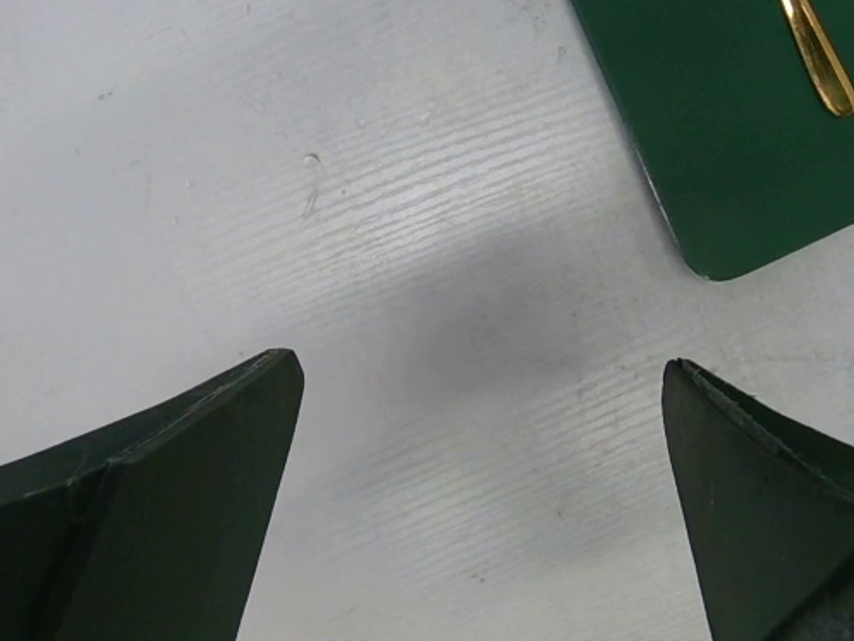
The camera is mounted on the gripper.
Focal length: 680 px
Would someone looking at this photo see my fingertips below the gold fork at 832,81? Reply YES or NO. YES
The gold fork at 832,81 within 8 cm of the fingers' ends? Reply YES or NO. NO
